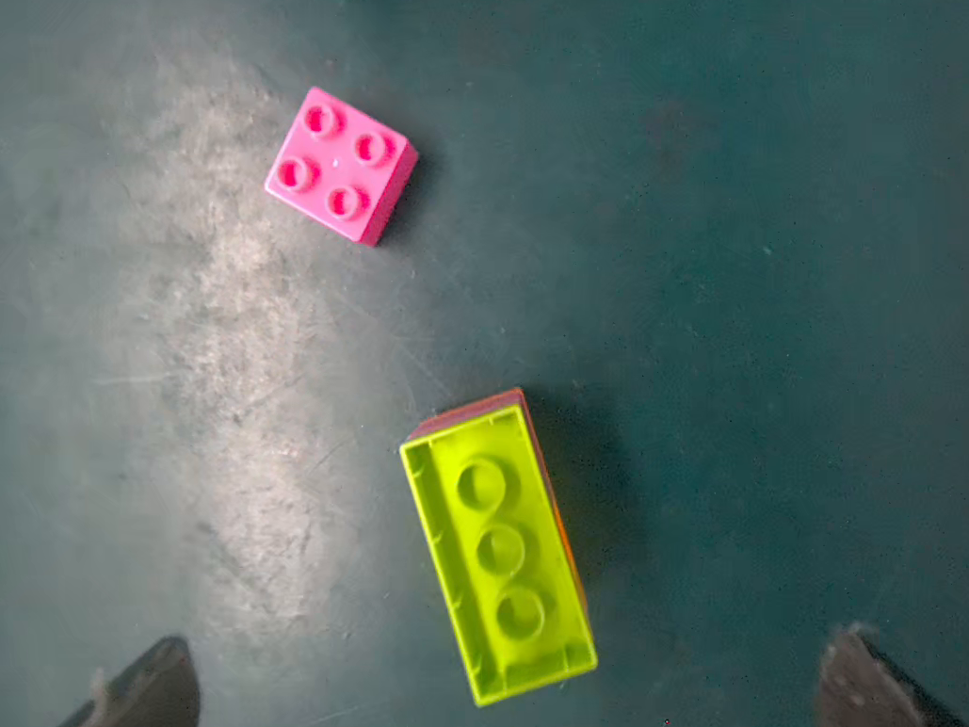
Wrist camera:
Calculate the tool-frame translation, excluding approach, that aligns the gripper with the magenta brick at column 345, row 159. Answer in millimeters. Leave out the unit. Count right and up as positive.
(-47, 42)
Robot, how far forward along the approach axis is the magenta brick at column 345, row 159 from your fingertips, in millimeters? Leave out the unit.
123
